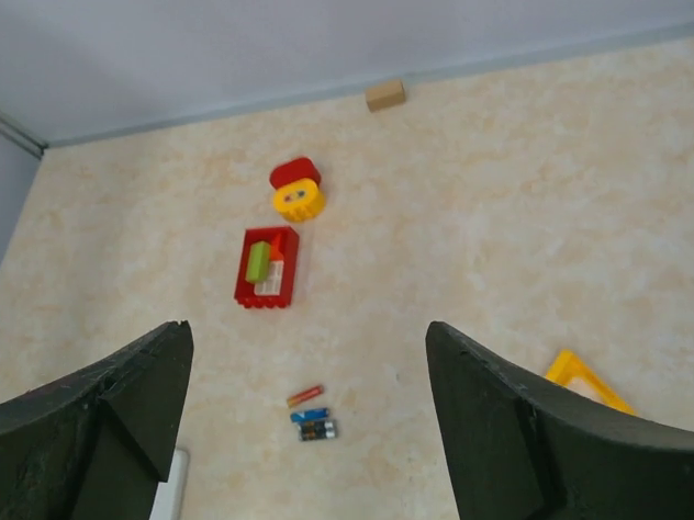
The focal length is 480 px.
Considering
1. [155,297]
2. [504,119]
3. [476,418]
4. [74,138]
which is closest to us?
[476,418]

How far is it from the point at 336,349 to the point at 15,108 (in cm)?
76.8

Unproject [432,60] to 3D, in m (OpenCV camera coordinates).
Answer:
(0.114, -0.270, 0.653)

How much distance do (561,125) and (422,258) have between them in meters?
0.226

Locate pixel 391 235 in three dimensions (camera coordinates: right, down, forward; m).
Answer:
(0.053, -0.030, 0.581)

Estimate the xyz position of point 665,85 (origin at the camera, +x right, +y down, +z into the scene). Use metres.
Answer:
(0.354, -0.195, 0.548)

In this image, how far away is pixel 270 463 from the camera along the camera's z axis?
0.516 metres

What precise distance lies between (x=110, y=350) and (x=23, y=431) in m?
0.662

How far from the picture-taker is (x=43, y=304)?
2.388 feet

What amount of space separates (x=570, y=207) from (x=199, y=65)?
0.547 m

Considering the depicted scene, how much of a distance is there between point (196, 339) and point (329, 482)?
0.251 m

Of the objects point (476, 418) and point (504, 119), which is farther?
point (504, 119)

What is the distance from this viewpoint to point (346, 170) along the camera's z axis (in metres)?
0.641

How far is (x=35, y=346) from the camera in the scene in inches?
27.47

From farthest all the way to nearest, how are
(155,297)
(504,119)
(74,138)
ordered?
1. (74,138)
2. (155,297)
3. (504,119)

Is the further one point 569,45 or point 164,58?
point 164,58

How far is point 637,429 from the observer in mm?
72

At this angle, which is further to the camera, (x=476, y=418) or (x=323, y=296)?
(x=323, y=296)

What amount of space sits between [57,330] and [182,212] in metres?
0.265

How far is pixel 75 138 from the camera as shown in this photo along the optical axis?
0.884 meters

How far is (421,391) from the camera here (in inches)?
19.59

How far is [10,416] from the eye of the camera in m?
0.071

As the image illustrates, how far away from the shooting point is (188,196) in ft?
2.354
